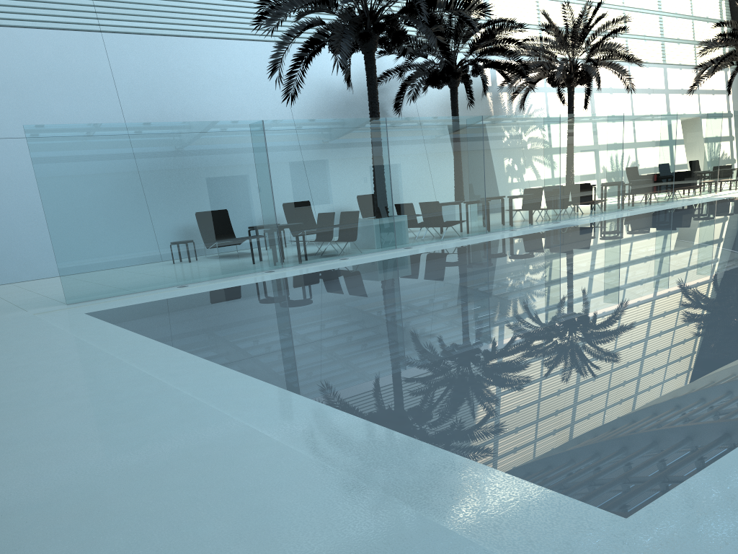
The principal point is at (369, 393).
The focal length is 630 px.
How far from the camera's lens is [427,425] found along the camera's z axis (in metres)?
3.63

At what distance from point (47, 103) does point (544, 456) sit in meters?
16.5

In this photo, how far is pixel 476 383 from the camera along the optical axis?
4.29 m

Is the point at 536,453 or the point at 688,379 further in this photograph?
the point at 688,379

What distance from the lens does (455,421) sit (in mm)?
3646

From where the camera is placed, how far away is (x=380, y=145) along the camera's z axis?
12.9m

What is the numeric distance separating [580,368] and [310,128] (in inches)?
367

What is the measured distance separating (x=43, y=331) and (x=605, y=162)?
15453 millimetres

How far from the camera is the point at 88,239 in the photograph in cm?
997

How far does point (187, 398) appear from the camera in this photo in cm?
444

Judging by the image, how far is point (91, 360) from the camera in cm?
593

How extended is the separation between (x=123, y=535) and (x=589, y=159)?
17442 mm

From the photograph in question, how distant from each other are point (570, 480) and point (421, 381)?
1766mm

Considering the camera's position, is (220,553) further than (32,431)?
No

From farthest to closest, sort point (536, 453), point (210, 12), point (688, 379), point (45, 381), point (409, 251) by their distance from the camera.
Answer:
point (210, 12), point (409, 251), point (45, 381), point (688, 379), point (536, 453)

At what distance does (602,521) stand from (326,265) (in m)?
10.3

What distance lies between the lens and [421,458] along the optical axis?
3.18 meters

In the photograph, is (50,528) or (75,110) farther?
(75,110)

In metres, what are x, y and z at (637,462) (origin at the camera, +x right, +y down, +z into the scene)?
(1.25, 0.32, 2.93)

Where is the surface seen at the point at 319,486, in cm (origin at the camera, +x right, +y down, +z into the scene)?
(-23, 43, 290)

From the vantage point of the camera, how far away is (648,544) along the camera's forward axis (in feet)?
7.45

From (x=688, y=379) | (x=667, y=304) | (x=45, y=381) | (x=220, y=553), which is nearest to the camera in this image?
(x=220, y=553)

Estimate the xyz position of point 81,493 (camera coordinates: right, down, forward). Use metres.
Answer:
(-1.41, 0.49, 3.08)
